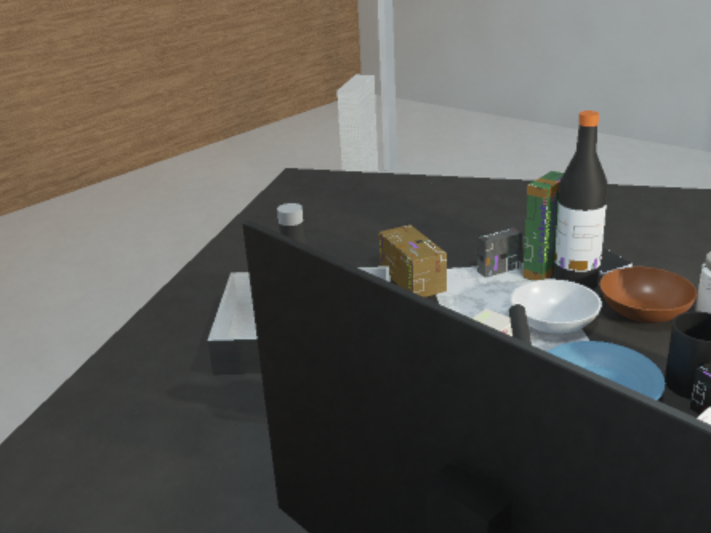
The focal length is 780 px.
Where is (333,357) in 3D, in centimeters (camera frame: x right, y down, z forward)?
(-1.7, 7.4, 63.4)

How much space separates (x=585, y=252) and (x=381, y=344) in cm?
81.3

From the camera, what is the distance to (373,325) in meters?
0.58

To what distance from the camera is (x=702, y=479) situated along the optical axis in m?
0.41

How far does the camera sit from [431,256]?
1.32 meters

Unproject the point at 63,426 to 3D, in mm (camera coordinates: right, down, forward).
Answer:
(-402, 220, 1082)

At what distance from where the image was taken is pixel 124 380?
1.17 meters

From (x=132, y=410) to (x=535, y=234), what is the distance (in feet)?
2.33

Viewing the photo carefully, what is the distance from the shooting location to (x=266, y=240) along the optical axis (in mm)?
648

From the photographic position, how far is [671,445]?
1.367 feet

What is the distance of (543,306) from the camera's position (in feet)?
4.22

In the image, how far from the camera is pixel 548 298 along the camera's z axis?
1.29 metres
